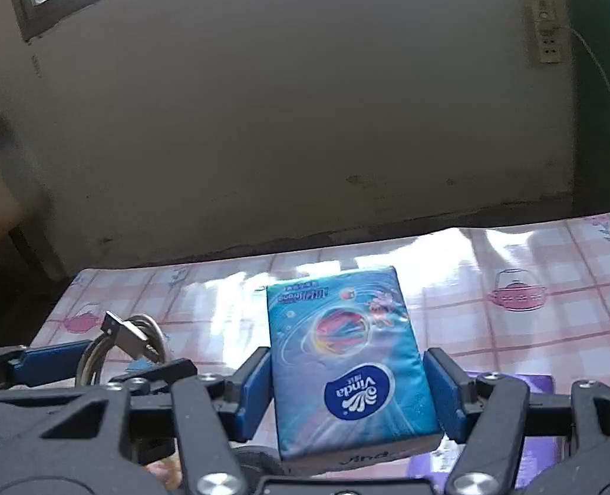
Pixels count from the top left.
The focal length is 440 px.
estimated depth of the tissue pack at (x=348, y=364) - 4.9 in
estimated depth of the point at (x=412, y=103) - 40.4 in
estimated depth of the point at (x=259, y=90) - 40.9 in
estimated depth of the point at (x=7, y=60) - 39.2 in
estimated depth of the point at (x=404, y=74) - 38.8 in
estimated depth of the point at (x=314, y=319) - 5.4 in
